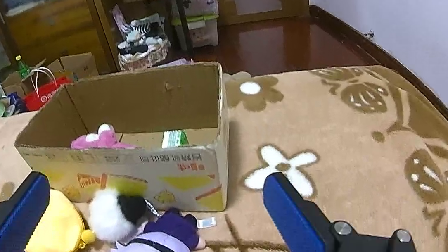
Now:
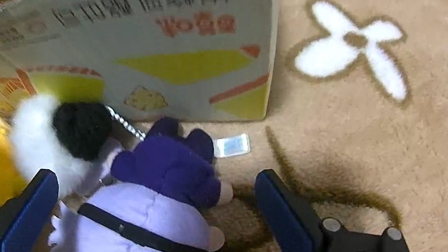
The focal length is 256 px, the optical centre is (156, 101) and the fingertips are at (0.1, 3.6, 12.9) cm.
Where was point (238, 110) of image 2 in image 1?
[210, 205]
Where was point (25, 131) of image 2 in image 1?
[101, 204]
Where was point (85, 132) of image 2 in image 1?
[133, 209]
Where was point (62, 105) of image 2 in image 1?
[120, 196]
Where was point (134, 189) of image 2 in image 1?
[158, 233]
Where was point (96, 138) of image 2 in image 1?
[137, 213]
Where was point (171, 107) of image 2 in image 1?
[176, 202]
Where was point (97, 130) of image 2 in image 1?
[139, 210]
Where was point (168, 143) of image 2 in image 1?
[175, 216]
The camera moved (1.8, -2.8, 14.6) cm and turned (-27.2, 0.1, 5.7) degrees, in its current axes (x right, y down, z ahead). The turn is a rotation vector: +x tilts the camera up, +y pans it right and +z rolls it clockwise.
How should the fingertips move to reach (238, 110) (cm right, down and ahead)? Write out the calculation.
Same point in image 1: (210, 205)
Lens distortion: too large to triangulate
Depth by eye ~ 12.8 cm
Right of the camera ~ 4.3 cm
Down from the camera ~ 0.5 cm
From the fingertips = (right, down, depth) - fingertips = (4.3, 0.5, 12.8) - (0.1, 3.6, 12.9) = (4.2, -3.1, -0.1) cm
Between the fingers? no
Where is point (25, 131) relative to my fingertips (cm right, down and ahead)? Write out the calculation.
Same point in image 1: (101, 204)
Lens distortion: too large to triangulate
Depth by eye ~ 12.5 cm
Right of the camera ~ -7.1 cm
Down from the camera ~ 1.6 cm
From the fingertips = (right, down, depth) - fingertips = (-7.1, 1.6, 12.5) - (0.1, 3.6, 12.9) = (-7.2, -2.0, -0.4) cm
Between the fingers? no
